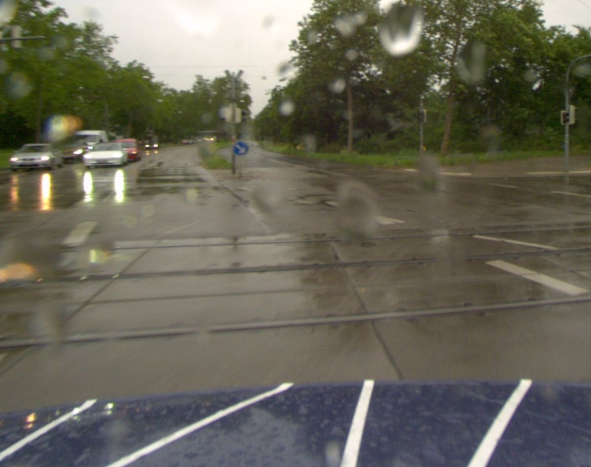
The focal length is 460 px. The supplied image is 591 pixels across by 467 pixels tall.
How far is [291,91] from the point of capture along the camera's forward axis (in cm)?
4566

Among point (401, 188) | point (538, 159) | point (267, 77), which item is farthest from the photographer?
point (267, 77)

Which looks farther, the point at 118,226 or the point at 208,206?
the point at 208,206

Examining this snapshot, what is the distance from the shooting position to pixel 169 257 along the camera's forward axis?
7150 mm

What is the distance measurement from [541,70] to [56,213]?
36.7m

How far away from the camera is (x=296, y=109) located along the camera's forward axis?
1796 inches

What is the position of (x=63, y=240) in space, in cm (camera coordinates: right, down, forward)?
(-366, 3, 847)

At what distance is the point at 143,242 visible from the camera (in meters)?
8.13

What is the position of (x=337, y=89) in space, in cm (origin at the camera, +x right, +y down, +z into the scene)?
(410, -1343, 4192)

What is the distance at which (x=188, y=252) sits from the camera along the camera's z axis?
7.47m

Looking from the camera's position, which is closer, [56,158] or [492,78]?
[56,158]

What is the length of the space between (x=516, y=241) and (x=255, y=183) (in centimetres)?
1098

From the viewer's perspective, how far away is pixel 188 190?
15.1 m

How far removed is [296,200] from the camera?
1271 cm

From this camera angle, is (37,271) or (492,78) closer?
(37,271)

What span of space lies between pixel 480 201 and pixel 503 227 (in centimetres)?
380

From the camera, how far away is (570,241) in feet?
23.6

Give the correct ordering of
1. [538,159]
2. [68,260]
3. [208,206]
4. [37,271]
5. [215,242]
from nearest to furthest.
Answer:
[37,271]
[68,260]
[215,242]
[208,206]
[538,159]

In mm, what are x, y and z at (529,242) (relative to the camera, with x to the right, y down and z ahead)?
(3908, 177, 7311)

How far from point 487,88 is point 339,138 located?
18919 mm

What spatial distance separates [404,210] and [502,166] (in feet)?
59.2

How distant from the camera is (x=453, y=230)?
8.29 metres

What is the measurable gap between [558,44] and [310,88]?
20.4 meters
